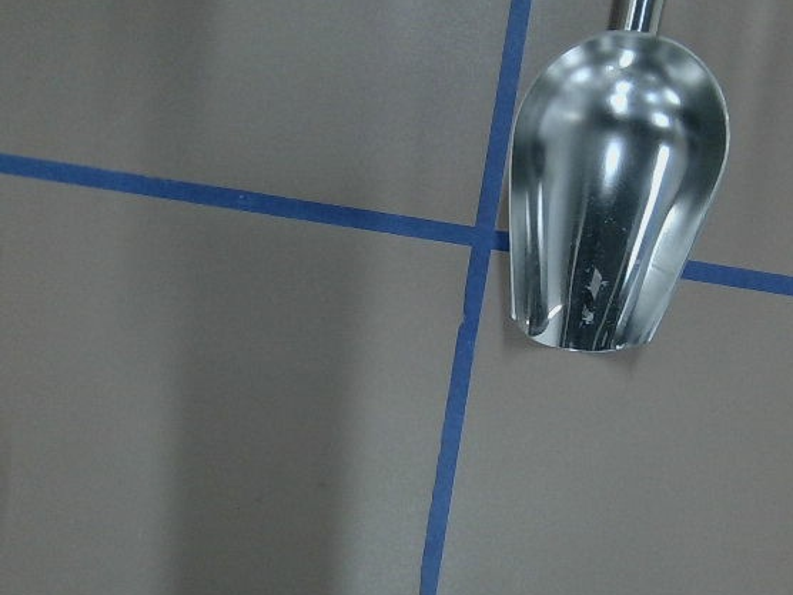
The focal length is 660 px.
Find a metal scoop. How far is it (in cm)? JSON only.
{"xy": [618, 200], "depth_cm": 29.6}
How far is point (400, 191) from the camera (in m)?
0.329
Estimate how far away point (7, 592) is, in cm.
33.9
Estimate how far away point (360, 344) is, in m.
0.333
